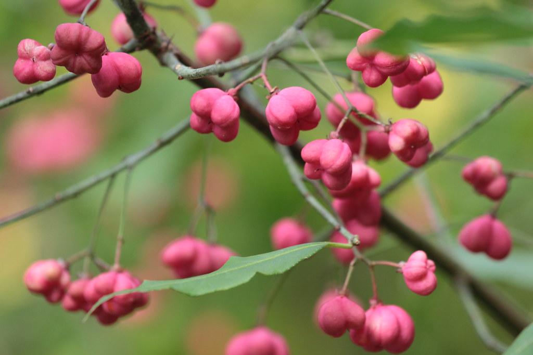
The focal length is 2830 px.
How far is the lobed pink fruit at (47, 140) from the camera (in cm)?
117.8
